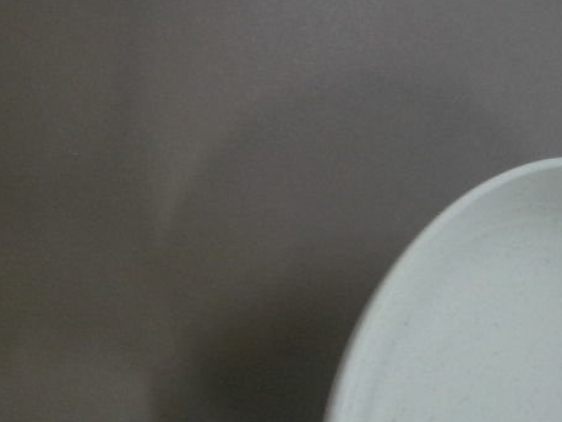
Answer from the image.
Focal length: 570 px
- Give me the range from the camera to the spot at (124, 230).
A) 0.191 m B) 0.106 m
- A
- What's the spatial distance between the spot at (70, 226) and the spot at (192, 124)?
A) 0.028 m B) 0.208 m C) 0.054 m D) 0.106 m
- C
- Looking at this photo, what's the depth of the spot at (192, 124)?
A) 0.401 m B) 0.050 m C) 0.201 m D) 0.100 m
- C
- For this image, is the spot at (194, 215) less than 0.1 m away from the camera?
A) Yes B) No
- B
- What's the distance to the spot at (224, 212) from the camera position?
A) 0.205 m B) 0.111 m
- A
